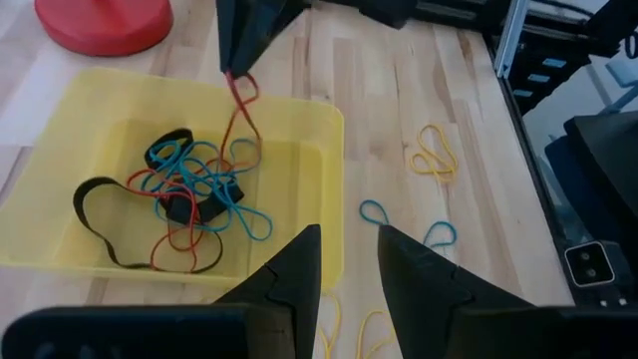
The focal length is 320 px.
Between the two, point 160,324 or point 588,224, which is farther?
point 588,224

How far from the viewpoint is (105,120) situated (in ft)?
1.10

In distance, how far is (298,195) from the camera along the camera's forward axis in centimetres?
35.3

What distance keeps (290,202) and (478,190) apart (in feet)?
0.78

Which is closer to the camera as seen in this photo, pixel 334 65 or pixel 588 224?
pixel 334 65

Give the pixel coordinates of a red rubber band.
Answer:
(239, 105)

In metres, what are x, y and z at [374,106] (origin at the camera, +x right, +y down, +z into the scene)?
(0.071, -0.103, 0.438)

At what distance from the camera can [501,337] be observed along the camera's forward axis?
1.77 inches

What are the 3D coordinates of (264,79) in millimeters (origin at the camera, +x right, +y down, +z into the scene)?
(-75, -135, 421)

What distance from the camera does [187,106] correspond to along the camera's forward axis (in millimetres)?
338

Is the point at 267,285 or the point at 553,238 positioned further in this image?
the point at 553,238

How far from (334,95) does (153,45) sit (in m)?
0.24

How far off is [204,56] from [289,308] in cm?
43.2

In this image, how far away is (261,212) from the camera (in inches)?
13.12

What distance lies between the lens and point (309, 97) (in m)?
0.42

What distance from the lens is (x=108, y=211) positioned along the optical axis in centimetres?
30.3

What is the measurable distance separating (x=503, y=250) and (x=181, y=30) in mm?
494

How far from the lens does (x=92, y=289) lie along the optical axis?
27.2 centimetres
